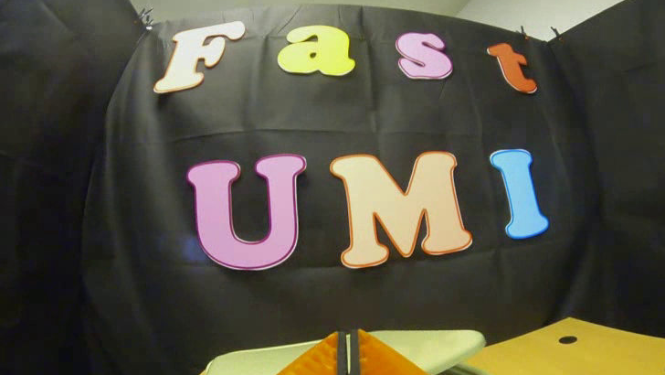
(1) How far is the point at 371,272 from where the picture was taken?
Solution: 64.1 centimetres
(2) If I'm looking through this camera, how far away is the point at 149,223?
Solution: 64.1 centimetres
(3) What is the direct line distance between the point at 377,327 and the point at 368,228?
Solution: 27.6 centimetres
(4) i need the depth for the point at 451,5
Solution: 162.0 centimetres
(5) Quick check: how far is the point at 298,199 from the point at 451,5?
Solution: 205.5 centimetres
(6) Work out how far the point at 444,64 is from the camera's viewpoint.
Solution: 80.6 centimetres
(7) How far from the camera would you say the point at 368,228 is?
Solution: 66.1 centimetres
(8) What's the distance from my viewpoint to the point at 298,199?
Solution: 66.7 centimetres
